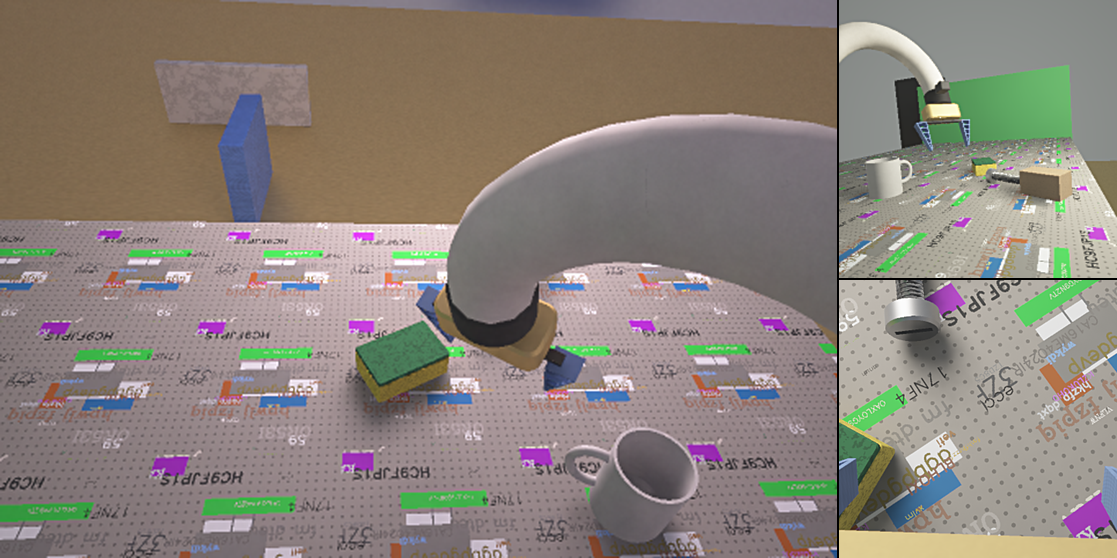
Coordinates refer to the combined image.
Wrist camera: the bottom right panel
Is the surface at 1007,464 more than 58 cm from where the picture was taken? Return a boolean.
false
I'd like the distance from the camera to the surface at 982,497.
approximately 23.8 cm
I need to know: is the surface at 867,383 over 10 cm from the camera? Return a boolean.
true
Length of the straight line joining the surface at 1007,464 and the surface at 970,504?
approximately 3.8 cm
